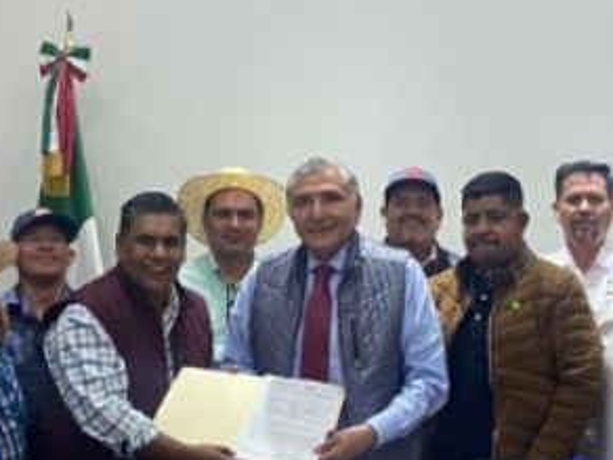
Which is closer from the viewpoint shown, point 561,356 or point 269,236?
point 561,356

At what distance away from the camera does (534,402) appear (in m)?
3.89

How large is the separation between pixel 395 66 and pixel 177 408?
2176mm

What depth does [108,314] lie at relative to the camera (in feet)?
12.6

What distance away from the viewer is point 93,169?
17.6 feet

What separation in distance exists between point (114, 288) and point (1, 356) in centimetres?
35

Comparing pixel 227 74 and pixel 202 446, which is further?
pixel 227 74

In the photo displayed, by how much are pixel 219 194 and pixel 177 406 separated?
947 millimetres

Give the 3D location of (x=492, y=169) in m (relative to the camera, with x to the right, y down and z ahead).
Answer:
(0.67, -0.22, 5.28)

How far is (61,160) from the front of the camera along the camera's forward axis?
16.8ft

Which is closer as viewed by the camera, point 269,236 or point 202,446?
point 202,446

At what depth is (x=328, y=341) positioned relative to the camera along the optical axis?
384 centimetres

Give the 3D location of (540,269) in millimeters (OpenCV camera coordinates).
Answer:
(639, 109, 3964)

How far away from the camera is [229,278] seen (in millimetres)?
4528

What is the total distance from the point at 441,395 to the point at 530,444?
304 millimetres

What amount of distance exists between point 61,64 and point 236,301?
150 cm

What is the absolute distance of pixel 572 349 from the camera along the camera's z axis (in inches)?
153

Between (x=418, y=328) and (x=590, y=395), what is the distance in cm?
51

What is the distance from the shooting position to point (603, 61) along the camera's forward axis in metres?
5.27

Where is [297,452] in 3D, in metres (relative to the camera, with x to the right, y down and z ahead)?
(-0.02, 0.52, 3.44)

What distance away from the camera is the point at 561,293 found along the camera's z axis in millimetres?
3905
